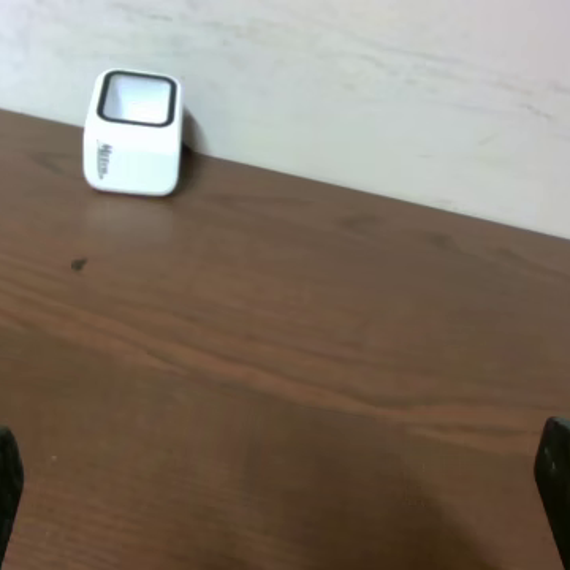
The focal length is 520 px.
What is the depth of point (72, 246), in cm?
40.9
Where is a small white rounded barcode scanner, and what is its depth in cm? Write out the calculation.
Pixel: (135, 111)
Edge pixels: (84, 128), (180, 136)
Size in pixels = √((180 − 84)² + (136 − 128)²) = 96 px
Physical size ≈ 8.6 cm
Distance from the camera = focal length × physical size ÷ size in pixels = 520 × 8.6 ÷ 96 = 46.6 cm
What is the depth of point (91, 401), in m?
0.287
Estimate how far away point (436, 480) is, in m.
0.280
